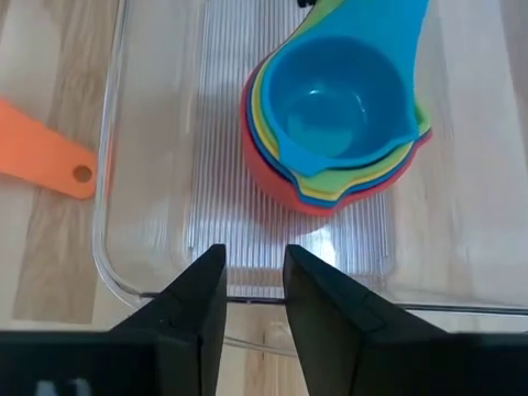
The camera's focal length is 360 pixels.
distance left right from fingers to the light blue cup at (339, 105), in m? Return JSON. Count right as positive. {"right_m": 0.047}
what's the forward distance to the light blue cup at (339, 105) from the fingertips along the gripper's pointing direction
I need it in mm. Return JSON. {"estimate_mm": 86}
